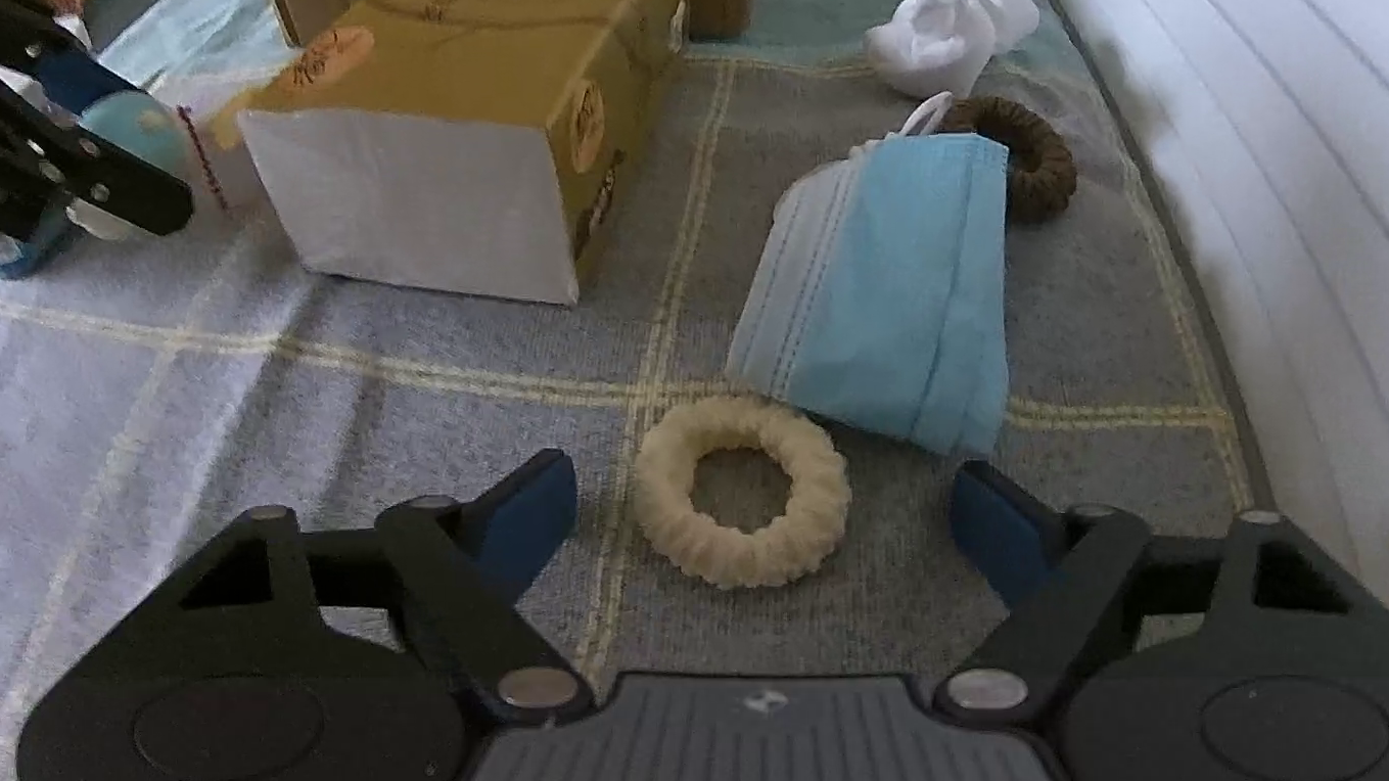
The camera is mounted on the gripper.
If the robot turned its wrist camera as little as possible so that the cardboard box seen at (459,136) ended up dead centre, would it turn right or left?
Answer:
Left
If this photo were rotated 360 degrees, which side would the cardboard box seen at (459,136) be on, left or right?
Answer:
Left
